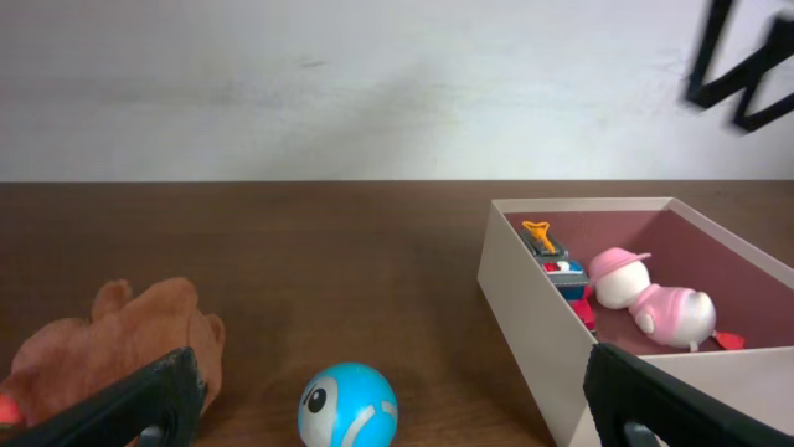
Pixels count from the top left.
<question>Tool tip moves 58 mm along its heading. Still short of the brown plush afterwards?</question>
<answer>yes</answer>
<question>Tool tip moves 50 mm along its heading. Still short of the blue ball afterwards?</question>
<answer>yes</answer>
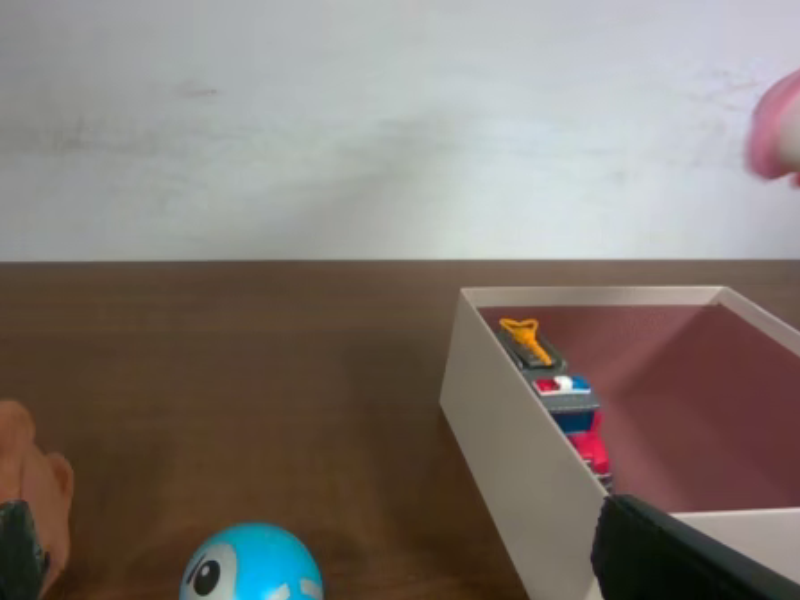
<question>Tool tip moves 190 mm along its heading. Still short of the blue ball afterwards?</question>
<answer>no</answer>
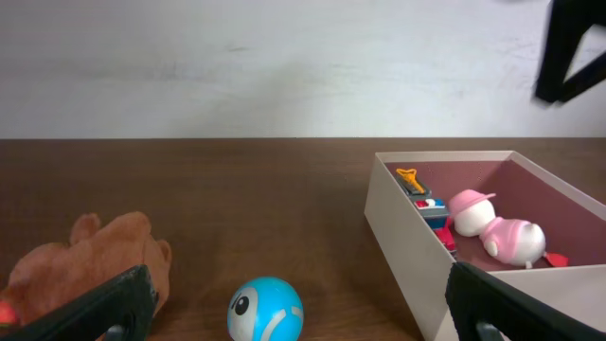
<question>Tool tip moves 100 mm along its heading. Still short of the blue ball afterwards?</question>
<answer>no</answer>
